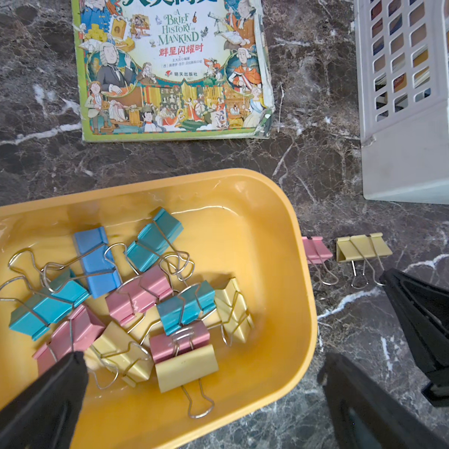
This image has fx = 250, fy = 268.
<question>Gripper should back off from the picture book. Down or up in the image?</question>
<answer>Down.</answer>
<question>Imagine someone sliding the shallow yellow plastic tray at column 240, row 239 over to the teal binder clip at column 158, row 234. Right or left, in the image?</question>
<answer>Left.</answer>
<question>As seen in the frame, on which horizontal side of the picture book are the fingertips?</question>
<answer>Right.</answer>
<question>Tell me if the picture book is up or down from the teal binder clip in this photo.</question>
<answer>Up.</answer>
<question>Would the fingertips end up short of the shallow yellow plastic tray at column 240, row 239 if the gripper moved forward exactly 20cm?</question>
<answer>No.</answer>
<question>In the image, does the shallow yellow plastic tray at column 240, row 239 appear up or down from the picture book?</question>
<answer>Down.</answer>
